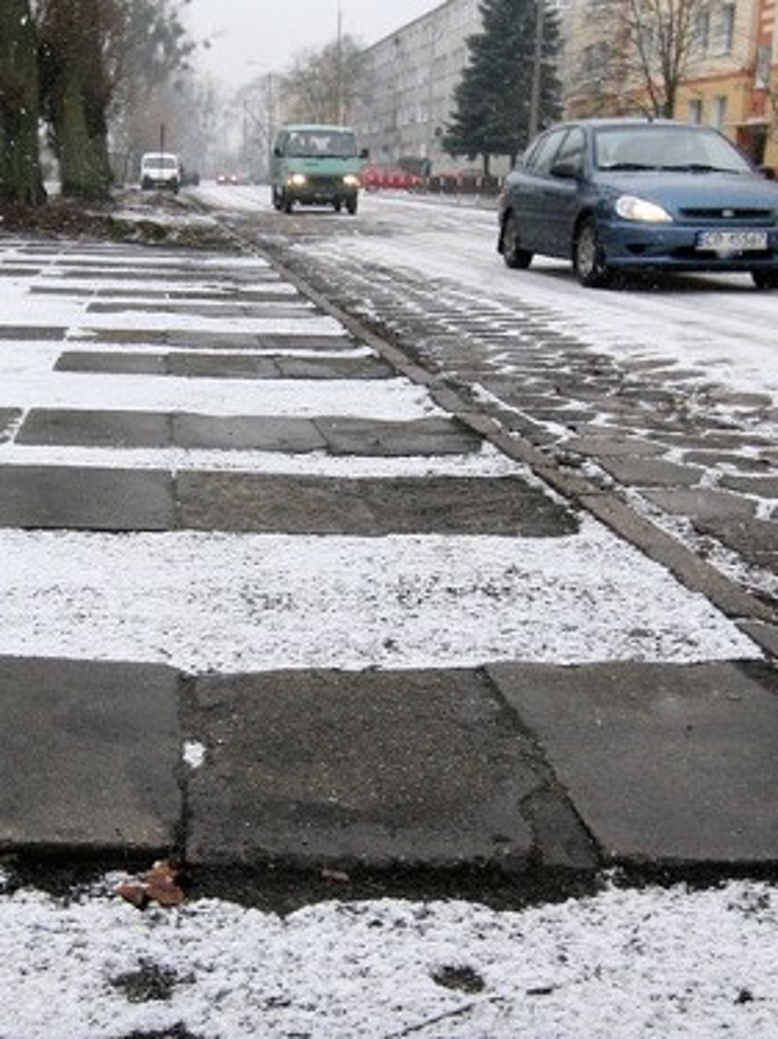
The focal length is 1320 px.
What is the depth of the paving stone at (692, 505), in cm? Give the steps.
Edge pixels: (647, 500), (757, 504)
Physical size ~ 36.0 cm
Size in the image = sqrt((757 - 647)**2 + (504 - 500)**2) = 110 px
Depth = focal length * physical size / size in the image = 1320 * 36.0 / 110 = 432.0 cm
